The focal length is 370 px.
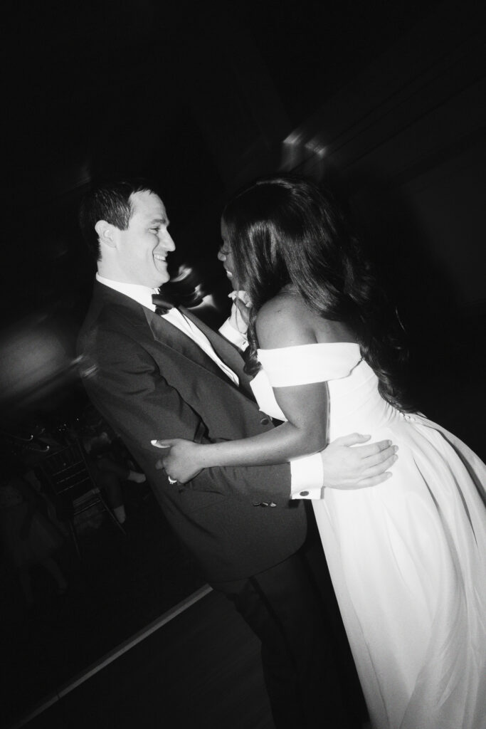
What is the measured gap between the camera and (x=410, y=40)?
7.91 feet

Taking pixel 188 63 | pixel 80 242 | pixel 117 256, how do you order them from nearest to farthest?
pixel 117 256, pixel 188 63, pixel 80 242

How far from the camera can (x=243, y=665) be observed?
189cm

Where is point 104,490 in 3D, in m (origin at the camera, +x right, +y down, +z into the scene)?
(-1.66, 1.51, 4.47)

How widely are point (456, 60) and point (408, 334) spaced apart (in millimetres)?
1771

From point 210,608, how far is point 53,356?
445 centimetres

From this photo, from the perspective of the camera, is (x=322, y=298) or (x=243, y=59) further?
(x=243, y=59)

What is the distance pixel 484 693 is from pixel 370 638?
0.32 m

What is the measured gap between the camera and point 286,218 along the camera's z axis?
1060 millimetres

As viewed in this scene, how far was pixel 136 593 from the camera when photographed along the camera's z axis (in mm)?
3006

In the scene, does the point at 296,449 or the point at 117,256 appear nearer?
the point at 296,449

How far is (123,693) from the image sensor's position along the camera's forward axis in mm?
1989

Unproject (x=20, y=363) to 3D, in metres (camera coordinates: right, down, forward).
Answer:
(-3.15, -0.02, 5.30)

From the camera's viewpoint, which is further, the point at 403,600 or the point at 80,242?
the point at 80,242

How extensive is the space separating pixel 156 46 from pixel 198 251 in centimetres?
204

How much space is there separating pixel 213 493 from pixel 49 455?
3.45 meters

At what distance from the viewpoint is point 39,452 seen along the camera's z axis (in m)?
4.05

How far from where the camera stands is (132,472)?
496 centimetres

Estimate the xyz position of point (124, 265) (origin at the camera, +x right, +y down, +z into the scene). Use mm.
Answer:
(-430, -359, 1365)

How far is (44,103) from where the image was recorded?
342 centimetres

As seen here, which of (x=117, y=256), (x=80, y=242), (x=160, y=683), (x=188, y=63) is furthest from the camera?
(x=80, y=242)

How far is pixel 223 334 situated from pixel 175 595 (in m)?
2.09

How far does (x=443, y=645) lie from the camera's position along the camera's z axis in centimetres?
103
